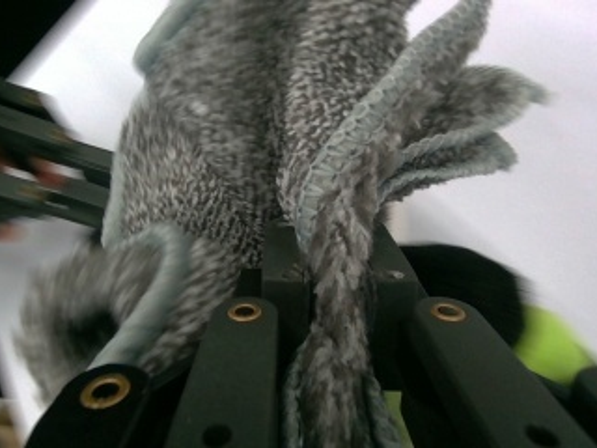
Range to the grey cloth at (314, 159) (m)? 0.088 m
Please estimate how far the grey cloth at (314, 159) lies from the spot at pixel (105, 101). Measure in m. 0.301 m
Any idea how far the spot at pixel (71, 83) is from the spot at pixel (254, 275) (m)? 0.351 m
